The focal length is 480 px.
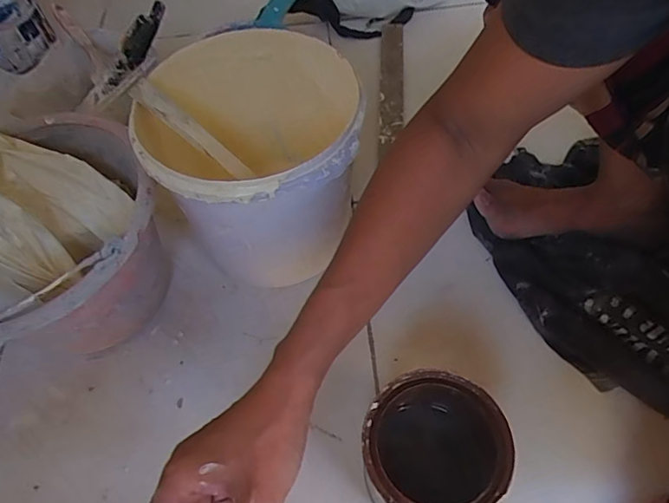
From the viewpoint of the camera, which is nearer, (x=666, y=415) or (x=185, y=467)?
(x=185, y=467)

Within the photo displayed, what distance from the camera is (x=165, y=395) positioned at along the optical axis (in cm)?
49.4

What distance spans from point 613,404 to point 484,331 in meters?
0.13

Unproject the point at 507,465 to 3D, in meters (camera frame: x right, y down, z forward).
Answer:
(0.118, 0.146, 0.329)

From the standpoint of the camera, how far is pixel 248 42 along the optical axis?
494 millimetres

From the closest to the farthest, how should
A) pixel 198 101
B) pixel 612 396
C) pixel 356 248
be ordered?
1. pixel 356 248
2. pixel 612 396
3. pixel 198 101

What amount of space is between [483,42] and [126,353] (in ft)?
1.48

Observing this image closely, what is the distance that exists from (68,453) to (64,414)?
0.04 m

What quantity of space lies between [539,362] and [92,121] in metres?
0.51

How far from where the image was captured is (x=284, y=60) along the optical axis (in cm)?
51.0

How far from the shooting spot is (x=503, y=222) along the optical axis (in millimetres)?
557

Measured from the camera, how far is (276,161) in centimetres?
63.4

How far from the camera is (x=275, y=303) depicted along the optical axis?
0.54m

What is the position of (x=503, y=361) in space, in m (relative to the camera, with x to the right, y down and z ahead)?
(0.171, 0.111, 0.491)

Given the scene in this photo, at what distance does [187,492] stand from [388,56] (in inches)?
27.02

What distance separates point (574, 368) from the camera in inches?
18.75

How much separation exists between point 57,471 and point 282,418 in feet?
1.05

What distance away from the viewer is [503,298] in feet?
1.74

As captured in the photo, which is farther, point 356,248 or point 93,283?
point 93,283

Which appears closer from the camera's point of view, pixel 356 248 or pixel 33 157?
pixel 356 248

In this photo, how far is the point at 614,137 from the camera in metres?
0.42

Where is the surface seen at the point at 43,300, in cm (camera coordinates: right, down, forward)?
(-22.5, 3.8, 37.3)

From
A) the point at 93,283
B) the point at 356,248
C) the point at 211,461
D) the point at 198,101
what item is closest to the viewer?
the point at 211,461
